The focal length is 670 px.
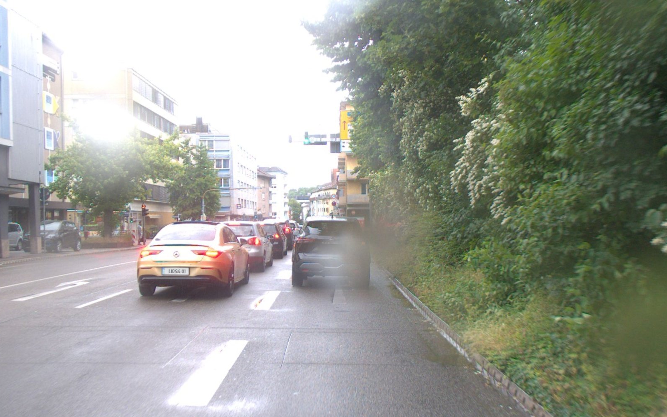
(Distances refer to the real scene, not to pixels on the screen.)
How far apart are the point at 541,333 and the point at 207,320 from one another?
554cm

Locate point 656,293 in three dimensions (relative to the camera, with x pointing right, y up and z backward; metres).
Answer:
(2.45, -0.61, -5.07)

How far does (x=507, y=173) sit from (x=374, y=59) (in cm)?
479

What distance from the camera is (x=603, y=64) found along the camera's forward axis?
5.25 meters

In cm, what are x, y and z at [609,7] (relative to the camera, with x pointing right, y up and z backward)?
(195, 135, -476)

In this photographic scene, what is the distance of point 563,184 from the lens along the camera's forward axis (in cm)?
610

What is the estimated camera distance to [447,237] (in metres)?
13.3

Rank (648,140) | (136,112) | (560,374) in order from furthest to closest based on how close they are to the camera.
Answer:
(136,112) → (560,374) → (648,140)

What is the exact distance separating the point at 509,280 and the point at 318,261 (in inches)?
268

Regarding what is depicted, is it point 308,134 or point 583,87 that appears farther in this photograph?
point 308,134

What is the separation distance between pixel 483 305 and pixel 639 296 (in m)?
3.63

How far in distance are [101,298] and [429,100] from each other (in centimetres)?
738

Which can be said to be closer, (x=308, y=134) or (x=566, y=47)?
(x=566, y=47)

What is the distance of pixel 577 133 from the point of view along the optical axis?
5.54m

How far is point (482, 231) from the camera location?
10.8 meters

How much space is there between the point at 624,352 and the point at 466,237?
7581 mm

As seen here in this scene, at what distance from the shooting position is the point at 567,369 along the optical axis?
509 centimetres

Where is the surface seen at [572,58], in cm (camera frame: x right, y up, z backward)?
(201, 120, -566)

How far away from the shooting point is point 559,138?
5.84 metres

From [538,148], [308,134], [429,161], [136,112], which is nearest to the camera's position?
[538,148]

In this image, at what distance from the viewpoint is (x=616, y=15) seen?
15.5ft

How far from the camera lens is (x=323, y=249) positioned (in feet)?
48.6
